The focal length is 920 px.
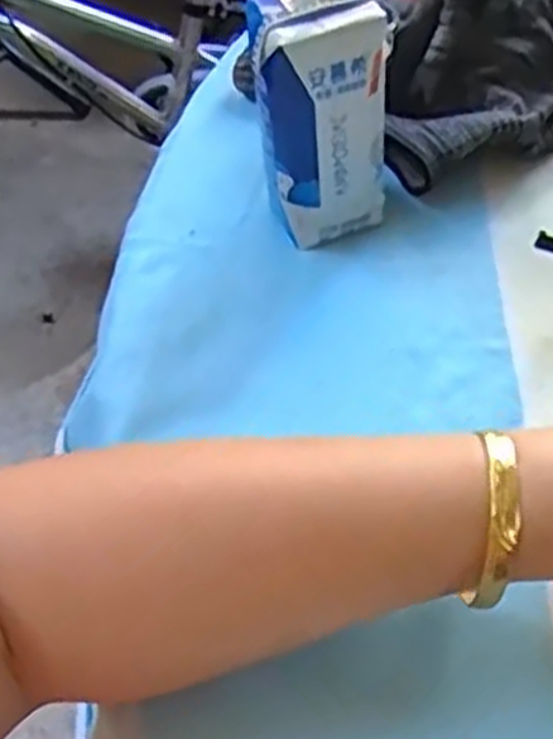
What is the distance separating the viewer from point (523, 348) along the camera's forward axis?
0.383m

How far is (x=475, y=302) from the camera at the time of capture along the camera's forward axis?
402 mm

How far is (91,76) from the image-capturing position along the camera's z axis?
5.228ft

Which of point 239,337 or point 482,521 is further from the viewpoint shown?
point 239,337

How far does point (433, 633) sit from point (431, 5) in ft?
1.008

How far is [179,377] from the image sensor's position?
15.21 inches

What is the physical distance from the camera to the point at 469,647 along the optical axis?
0.296 meters

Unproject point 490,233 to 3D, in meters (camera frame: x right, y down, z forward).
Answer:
(0.100, -0.063, 0.435)

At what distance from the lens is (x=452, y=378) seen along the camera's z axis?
0.372 m

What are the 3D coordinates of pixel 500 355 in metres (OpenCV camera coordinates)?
(0.093, -0.006, 0.382)

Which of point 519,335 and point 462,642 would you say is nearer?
point 462,642

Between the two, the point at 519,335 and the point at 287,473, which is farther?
the point at 519,335

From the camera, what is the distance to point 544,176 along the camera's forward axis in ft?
1.502

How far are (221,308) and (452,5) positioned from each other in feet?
0.611

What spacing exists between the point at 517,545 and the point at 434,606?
0.058m

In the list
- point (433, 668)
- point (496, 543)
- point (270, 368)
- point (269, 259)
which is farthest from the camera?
point (269, 259)

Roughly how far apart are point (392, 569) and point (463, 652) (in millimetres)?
55

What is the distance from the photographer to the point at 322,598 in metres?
0.266

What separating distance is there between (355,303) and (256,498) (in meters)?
0.155

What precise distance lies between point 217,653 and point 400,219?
243 mm

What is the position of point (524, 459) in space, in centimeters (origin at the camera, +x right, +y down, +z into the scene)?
(7.3, 2.6, 26.7)

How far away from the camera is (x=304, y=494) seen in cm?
27.0

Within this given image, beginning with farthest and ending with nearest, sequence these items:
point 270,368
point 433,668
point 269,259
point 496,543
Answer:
point 269,259
point 270,368
point 433,668
point 496,543
